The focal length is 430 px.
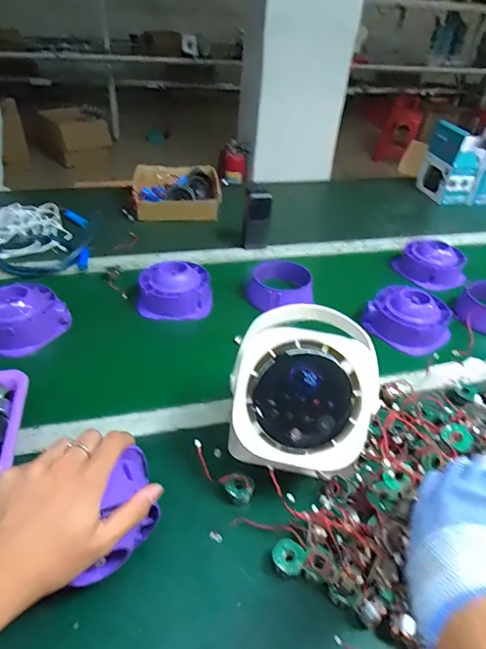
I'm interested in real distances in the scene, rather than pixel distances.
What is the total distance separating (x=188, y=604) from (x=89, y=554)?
0.477 ft

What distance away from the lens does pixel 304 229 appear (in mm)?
1220

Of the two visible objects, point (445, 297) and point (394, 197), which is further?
point (394, 197)

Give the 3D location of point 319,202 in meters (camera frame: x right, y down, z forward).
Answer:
(0.224, -0.356, 1.252)

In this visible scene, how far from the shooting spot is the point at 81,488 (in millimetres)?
342

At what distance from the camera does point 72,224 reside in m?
0.977

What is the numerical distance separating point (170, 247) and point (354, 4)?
1771 mm

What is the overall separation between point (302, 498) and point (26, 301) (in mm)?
520

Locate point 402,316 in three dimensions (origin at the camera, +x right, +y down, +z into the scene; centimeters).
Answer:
(28.1, -1.4, 75.6)

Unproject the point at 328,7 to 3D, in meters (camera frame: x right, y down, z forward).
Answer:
(0.394, -1.457, 1.973)

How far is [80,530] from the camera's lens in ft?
1.071

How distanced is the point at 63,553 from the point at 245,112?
7.769 ft

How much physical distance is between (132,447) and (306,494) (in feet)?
0.790

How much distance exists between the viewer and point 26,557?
299 mm

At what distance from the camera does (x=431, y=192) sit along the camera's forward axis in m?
1.298

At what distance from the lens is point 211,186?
1122 mm

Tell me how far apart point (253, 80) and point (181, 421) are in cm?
212.9

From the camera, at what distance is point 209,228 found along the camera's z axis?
1.059m

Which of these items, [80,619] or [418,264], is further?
[418,264]

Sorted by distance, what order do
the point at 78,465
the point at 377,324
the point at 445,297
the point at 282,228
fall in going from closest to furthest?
the point at 78,465
the point at 377,324
the point at 445,297
the point at 282,228

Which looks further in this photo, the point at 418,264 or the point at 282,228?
the point at 282,228

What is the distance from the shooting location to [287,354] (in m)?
0.463

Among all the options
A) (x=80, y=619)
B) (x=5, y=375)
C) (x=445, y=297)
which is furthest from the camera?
(x=445, y=297)
